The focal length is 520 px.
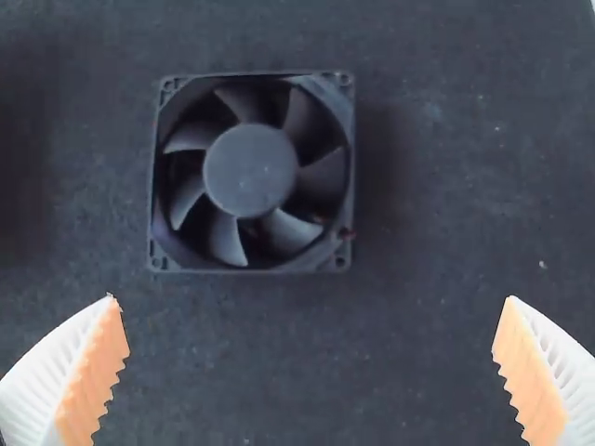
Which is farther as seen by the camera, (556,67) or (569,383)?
(556,67)

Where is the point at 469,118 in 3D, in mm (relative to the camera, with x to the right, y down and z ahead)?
(88, -62, 257)

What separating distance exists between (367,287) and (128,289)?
12.5 cm

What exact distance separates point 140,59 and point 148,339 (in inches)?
6.11

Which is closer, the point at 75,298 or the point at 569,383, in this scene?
the point at 569,383

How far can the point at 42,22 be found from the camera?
262mm

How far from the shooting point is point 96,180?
0.849 feet

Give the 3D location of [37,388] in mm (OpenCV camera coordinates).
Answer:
(-57, 33, 91)

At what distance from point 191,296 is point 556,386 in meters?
0.198

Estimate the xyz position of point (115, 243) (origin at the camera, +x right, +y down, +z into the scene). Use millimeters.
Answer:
(-101, 5, 258)

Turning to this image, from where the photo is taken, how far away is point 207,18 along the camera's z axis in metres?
0.260

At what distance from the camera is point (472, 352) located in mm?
255

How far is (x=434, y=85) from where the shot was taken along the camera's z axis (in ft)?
0.846

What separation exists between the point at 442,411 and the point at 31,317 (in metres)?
0.240

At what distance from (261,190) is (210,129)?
0.040 m

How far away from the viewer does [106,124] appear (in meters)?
0.259

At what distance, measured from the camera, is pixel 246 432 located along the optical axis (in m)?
0.255

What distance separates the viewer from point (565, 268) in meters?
0.255

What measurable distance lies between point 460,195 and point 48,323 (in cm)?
24.0

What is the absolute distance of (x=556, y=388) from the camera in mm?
92
